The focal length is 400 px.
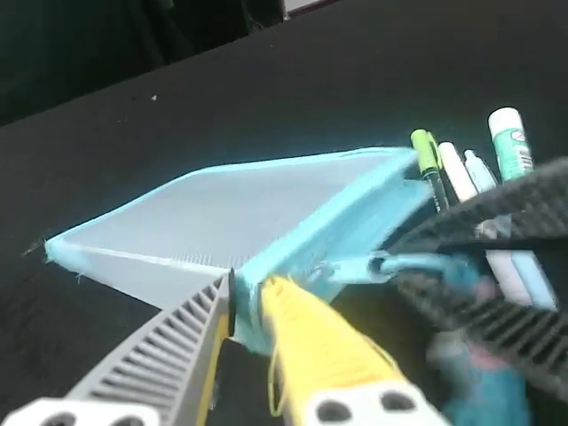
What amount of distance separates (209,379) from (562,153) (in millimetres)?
310

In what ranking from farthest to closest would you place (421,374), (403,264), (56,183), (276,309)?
(56,183) > (421,374) > (403,264) > (276,309)

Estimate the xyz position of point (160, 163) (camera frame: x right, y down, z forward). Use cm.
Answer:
(-11.1, -4.3, 39.3)

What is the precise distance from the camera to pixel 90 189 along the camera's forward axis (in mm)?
394

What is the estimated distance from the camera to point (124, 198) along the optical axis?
375 mm

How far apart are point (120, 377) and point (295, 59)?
419 millimetres

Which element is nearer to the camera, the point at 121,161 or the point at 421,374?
the point at 421,374

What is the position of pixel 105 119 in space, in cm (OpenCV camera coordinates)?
(-19.4, -10.1, 46.5)

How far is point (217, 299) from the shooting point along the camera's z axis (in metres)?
0.112

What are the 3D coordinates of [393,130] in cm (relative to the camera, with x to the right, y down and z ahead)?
(10.3, -6.7, 34.8)

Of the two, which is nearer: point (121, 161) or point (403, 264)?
point (403, 264)

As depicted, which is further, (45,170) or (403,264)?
(45,170)

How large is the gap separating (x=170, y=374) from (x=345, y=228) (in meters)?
0.102

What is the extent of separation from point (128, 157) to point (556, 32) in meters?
0.429

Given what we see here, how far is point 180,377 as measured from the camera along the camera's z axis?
8.6 centimetres

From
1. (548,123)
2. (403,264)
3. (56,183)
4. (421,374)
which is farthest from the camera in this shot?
(56,183)

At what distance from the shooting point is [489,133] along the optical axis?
1.054 ft

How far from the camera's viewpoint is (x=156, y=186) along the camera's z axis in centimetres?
37.5

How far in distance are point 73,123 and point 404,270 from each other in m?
0.448

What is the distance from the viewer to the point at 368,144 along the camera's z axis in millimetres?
344

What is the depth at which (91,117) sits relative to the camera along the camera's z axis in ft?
1.550

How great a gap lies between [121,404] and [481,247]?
0.116 metres

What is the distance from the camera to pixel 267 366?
0.819ft
